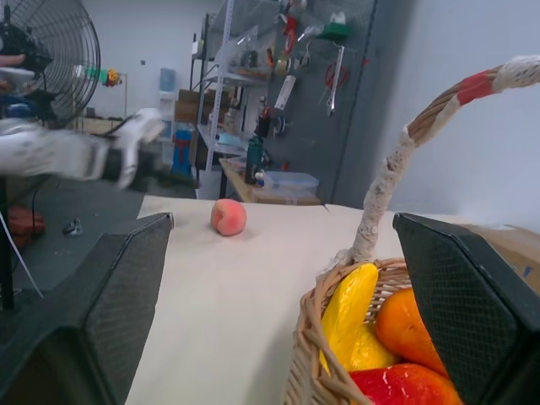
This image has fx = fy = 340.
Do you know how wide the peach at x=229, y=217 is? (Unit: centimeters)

5.6

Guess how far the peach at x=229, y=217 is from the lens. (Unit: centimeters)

52.1

